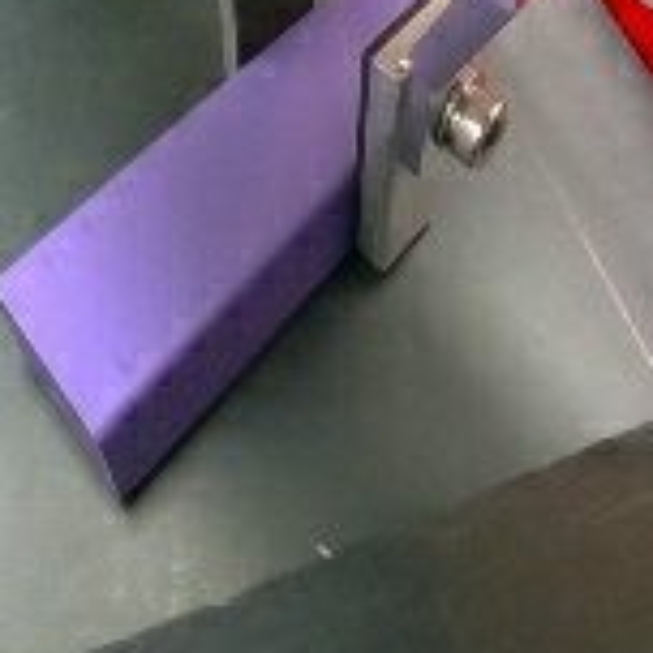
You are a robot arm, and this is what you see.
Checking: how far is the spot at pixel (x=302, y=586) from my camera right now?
4.1 inches

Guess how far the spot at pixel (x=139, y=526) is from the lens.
4.6 inches

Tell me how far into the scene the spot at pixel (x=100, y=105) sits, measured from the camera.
6.2 inches

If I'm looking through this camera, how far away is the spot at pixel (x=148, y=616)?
4.4 inches

